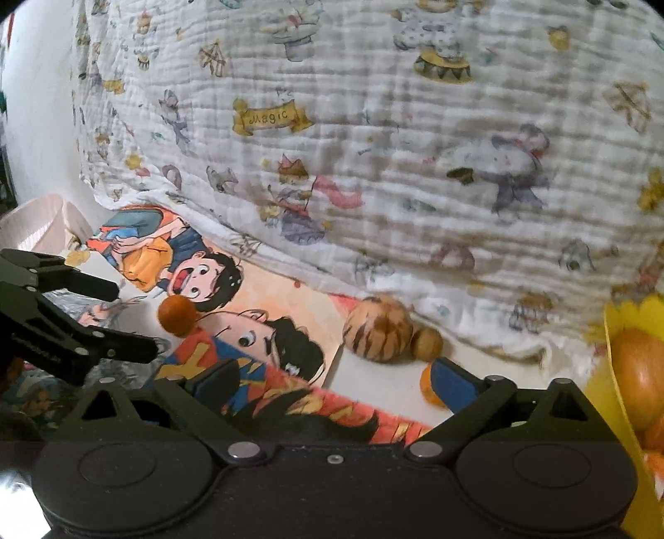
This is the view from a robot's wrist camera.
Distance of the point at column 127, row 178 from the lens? 369 millimeters
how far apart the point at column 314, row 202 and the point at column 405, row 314 113 millimeters
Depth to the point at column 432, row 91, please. 161 millimeters
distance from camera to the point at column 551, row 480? 38 millimeters
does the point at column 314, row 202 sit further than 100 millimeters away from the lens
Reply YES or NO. YES
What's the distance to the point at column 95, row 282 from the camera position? 214 millimeters
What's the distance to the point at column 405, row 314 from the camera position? 225 millimeters
